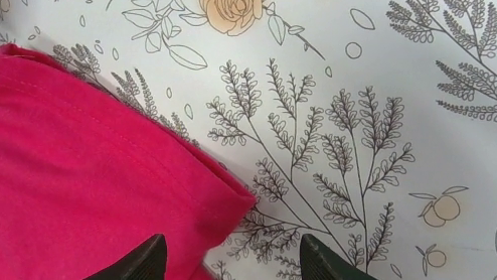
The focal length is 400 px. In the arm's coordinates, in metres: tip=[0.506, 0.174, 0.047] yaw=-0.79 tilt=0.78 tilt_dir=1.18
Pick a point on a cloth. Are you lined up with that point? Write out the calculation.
Cloth: at (44, 177)
Spot straight below the gripper: (258, 223)
Offset right in the picture ≈ -0.111 m
Offset up in the picture ≈ 0.017 m
Picture right, in the arm's axes = (cos(yaw), sin(yaw)) = (cos(-0.79), sin(-0.79)) = (0.704, -0.710)
Picture up, in the arm's axes = (-sin(yaw), cos(yaw)) = (0.710, 0.704)
Move = offset right × picture right + offset up × picture up = -0.111 × (0.704, -0.710) + 0.017 × (0.710, 0.704) = (-0.066, 0.091) m
Goal = tip + move = (0.506, 0.174) + (-0.066, 0.091) = (0.440, 0.265) m
Length of the move = √((-0.066)² + 0.091²) = 0.112 m
Lined up (within 0.02 m)? 0.112 ≥ 0.02, so no
